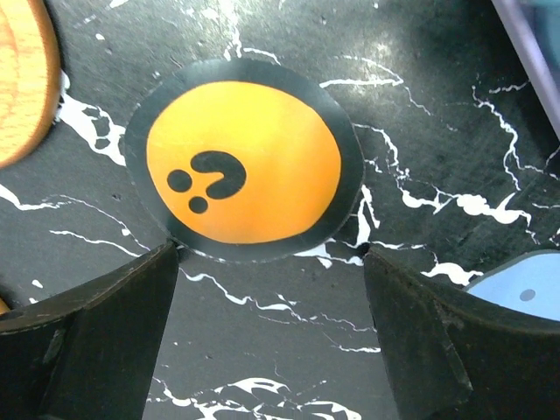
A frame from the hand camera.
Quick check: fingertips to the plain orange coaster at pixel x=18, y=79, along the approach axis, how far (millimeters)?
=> I'd say 25 millimeters.
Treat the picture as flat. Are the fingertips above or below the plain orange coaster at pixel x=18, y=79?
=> In the picture, the fingertips are below the plain orange coaster at pixel x=18, y=79.
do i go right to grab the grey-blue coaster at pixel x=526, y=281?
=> Yes.
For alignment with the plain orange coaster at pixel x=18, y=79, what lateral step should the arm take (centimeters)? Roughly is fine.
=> Looks like 8 centimeters to the left.
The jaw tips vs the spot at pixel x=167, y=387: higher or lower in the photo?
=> The jaw tips are higher in the photo.
